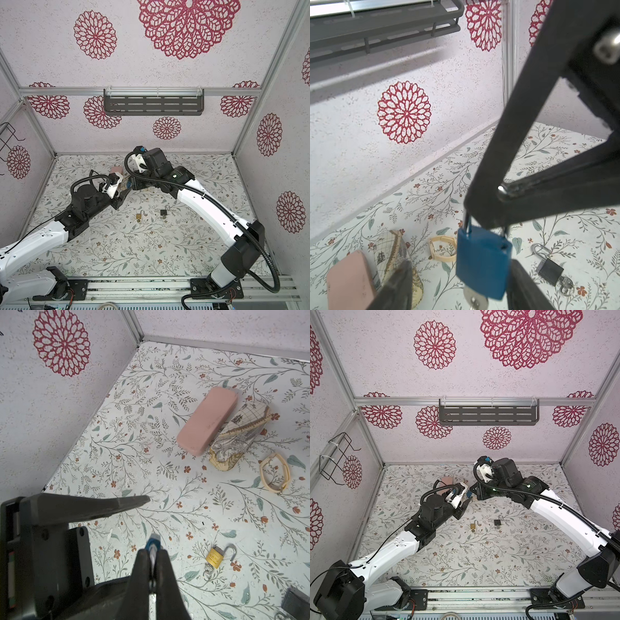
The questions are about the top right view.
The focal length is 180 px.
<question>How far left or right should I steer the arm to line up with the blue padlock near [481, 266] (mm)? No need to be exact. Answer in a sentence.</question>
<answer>The lateral shift required before the jaws line up with the blue padlock near [481, 266] is 9 mm right.</answer>
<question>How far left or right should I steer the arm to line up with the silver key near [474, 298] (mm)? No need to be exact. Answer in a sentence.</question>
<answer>The lateral shift required before the jaws line up with the silver key near [474, 298] is 7 mm right.</answer>
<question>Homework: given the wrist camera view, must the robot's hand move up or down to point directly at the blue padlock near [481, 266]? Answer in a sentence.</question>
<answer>In the gripper's camera frame, the direction toward the blue padlock near [481, 266] is up.</answer>
